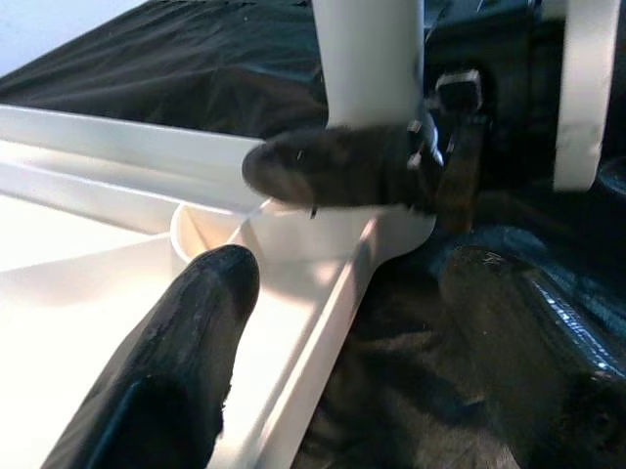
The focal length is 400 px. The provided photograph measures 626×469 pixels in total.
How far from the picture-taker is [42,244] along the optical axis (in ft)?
0.732

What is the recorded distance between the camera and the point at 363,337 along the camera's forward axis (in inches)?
6.39

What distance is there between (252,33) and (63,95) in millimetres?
217

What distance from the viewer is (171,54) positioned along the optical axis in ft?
1.491

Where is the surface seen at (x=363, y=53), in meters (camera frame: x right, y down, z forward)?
(0.016, -0.063, 0.138)

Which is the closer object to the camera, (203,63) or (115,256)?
(115,256)

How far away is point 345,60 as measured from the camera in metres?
0.144

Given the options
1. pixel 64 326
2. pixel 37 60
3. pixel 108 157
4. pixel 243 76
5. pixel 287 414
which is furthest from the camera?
pixel 37 60

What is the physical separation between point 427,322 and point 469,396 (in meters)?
0.031

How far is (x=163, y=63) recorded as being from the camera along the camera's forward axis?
0.434 m

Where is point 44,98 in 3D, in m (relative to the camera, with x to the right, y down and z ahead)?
(-0.290, -0.144, 0.420)

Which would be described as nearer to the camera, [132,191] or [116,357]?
[116,357]

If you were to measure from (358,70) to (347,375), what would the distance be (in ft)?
0.374

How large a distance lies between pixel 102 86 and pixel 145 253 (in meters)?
0.318

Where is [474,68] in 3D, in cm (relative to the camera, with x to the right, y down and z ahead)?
(4.7, -4.9, 11.7)

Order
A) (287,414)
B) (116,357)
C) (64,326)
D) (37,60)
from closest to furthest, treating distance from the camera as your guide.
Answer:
(116,357), (287,414), (64,326), (37,60)

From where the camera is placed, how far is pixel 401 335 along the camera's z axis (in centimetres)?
15.9

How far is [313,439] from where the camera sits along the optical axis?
14.0cm

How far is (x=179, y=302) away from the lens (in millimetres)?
69

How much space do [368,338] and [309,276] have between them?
1.49 inches

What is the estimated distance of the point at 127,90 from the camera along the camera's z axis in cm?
38.9

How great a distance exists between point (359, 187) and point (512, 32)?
0.207 ft
